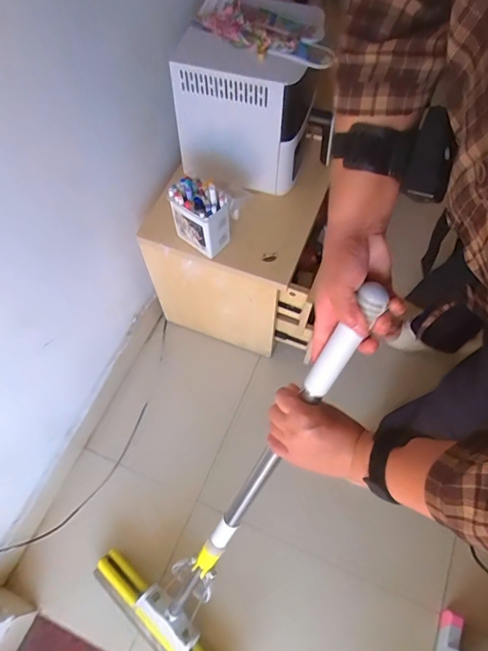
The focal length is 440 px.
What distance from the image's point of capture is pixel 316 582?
1.02 metres

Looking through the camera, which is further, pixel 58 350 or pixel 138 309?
pixel 138 309

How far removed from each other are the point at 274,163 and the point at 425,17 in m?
0.58

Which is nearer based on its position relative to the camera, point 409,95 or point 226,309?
point 409,95

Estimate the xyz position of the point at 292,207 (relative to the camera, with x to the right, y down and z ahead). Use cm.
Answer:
(10.8, -26.3, 98.9)

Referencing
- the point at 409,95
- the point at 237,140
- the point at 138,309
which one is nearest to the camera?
the point at 409,95

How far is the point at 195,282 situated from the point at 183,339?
280 millimetres

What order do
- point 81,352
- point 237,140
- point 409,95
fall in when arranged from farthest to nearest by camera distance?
point 81,352, point 237,140, point 409,95

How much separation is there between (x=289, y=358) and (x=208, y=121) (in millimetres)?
657

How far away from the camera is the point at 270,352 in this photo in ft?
4.00

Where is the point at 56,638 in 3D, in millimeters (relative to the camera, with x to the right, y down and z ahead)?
(-417, 697, 989)

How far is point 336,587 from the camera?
102.4 cm

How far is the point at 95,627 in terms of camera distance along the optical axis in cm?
100.7

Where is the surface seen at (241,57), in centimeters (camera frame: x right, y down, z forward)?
(-0.4, -47.0, 78.1)

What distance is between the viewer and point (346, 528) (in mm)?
1064

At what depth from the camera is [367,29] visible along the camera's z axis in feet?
1.13

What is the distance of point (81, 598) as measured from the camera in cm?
104.4

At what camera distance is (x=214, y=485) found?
1.14 metres

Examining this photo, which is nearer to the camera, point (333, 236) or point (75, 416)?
point (333, 236)

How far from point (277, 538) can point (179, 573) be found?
27.2cm

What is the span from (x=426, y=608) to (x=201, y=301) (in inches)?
34.59

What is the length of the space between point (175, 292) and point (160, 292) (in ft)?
0.19

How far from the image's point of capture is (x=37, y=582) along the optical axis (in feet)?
3.45
